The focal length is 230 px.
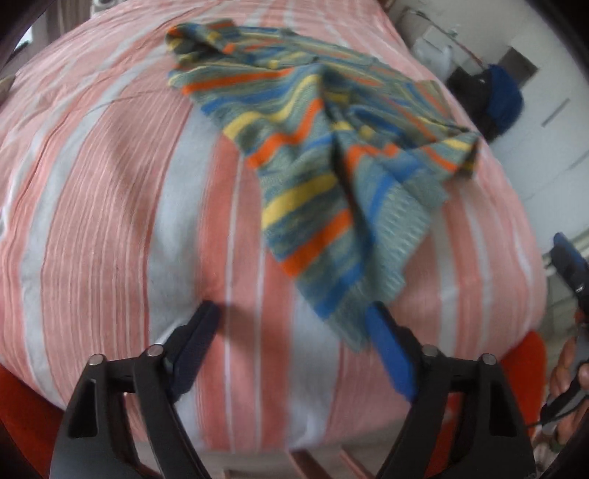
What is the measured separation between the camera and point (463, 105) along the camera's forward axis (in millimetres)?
1132

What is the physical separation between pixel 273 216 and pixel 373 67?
1.236 ft

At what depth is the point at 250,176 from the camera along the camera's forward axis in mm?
132

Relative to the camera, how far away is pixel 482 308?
16.2 centimetres

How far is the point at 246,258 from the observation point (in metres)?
0.116

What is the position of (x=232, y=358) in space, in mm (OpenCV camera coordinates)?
(-30, 57, 102)

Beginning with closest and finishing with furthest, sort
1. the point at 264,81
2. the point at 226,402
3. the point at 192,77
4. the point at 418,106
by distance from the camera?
1. the point at 226,402
2. the point at 192,77
3. the point at 264,81
4. the point at 418,106

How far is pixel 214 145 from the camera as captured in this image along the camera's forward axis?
13.3 centimetres

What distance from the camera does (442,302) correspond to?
144mm

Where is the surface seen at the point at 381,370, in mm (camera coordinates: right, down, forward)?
(56, 79, 119)

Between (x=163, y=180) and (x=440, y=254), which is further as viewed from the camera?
(x=440, y=254)

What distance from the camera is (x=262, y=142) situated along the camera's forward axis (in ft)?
0.428

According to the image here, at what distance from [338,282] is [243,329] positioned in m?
0.055

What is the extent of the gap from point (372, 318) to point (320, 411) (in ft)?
0.216

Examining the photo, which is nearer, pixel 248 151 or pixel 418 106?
pixel 248 151

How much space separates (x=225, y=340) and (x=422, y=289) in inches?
5.24

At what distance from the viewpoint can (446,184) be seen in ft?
0.647

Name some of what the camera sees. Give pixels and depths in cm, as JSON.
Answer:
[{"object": "small knitted sweater", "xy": [317, 155], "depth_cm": 12.1}]
